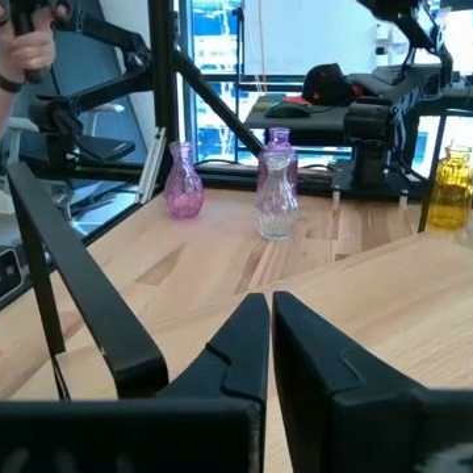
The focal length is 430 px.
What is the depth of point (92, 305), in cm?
10.4
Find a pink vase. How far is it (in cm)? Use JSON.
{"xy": [183, 189], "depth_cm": 63.4}
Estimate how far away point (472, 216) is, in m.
0.66
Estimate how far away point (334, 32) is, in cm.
315.6
